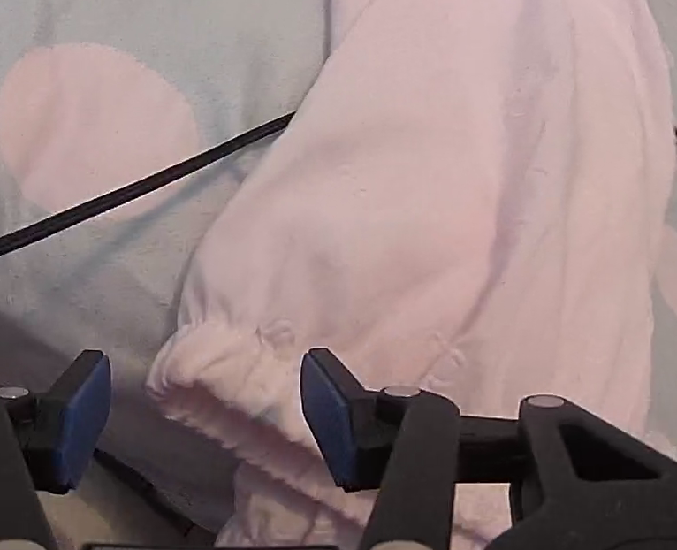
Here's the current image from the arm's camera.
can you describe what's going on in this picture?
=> a pale pink garment with a gathered, elastic-looking edge is lying on a light blue-grey fabric with big pink spots. a black cable runs across the fabric and goes under the garment. a black gripper with blue pads on its fingers is at the bottom of the view.
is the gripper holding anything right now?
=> no, its jaws are open and nothing is gripped between them.
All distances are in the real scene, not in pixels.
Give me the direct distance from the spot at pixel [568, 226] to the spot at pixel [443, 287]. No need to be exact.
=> 0.09 meters
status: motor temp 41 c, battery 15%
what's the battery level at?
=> 15%
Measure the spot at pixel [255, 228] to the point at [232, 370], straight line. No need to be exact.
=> 0.05 meters
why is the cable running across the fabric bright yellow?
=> the cable is actually black, not yellow.
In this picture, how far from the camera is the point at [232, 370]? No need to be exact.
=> 0.18 meters
